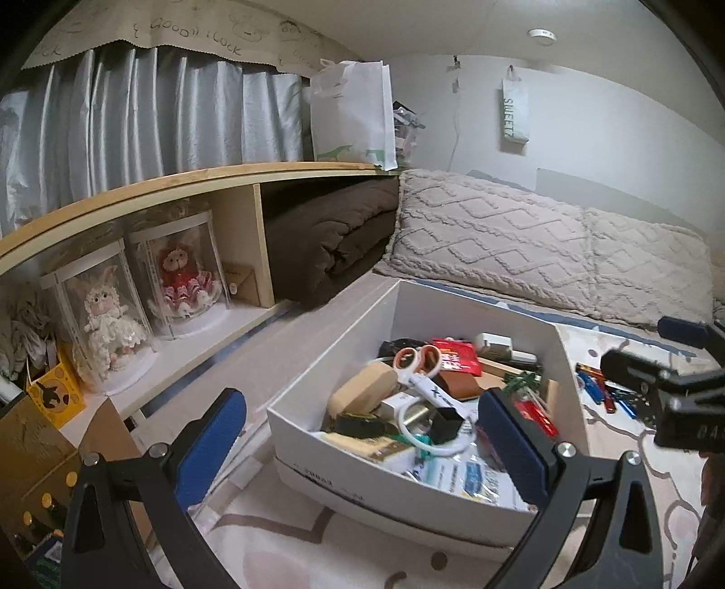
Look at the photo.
### Camera-to-spot at 182,267 range?
47.2 cm

### Camera-to-white cardboard box seen at 475,312 range?
38.9 cm

### Camera-to-spot at 326,396 range?
27.5 cm

### Camera-to-red packet seen at 456,356 range?
34.2 cm

### Camera-to-spot at 368,398 range?
28.6 cm

### Camera-to-folded brown blanket seen at 335,239 range?
54.7 cm

### Find the depth of the wooden shelf seen at 190,179.
30.9 cm

### What is the Euclidean distance between the folded brown blanket seen at 335,239 and the wooden shelf seen at 190,179?
30.7 cm

